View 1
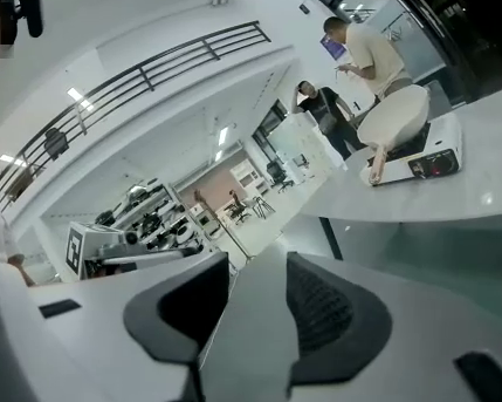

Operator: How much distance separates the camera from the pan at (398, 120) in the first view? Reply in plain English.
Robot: The pan at (398, 120) in the first view sits 0.51 m from the camera.
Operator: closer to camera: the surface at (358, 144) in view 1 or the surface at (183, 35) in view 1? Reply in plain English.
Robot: Depth-wise, of the surface at (358, 144) in view 1 and the surface at (183, 35) in view 1, the nearer is the surface at (358, 144) in view 1.
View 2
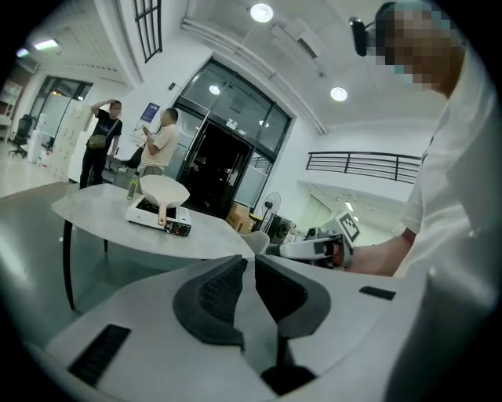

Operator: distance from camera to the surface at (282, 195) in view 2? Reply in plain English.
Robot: The camera is separated from the surface at (282, 195) in view 2 by 4.20 m.
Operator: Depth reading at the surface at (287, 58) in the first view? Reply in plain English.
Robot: The camera is separated from the surface at (287, 58) in the first view by 2.75 m.
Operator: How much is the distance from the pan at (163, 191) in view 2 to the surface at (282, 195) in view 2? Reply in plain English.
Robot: The pan at (163, 191) in view 2 and the surface at (282, 195) in view 2 are 3.93 m apart.
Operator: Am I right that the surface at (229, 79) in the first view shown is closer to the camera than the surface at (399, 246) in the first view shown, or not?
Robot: no
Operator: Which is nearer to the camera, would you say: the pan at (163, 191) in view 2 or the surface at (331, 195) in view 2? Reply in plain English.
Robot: Of the pan at (163, 191) in view 2 and the surface at (331, 195) in view 2, the lower depth value goes to the pan at (163, 191) in view 2.
